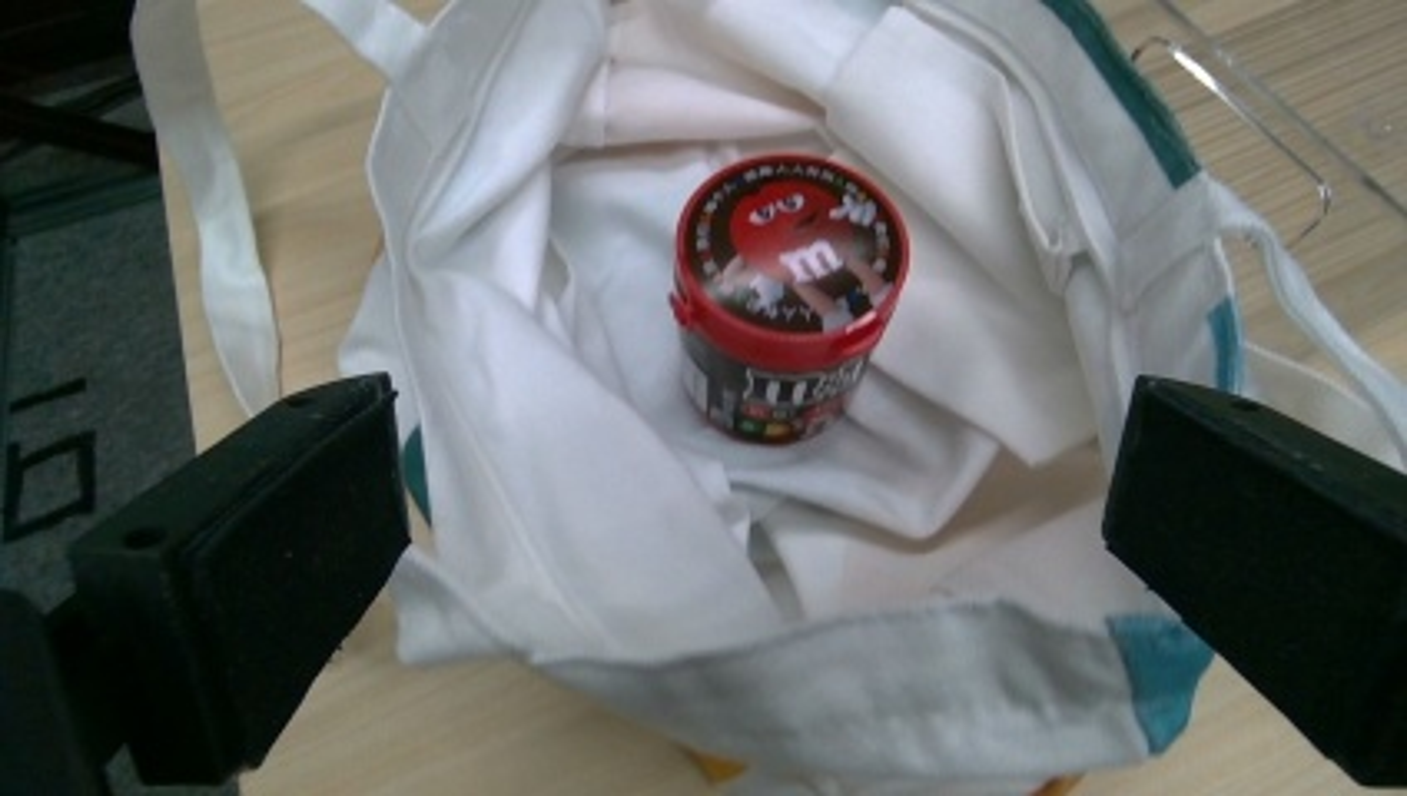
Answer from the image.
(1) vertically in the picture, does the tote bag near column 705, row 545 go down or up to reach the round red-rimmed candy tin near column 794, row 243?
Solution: up
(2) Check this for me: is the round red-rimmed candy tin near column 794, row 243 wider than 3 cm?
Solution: Yep
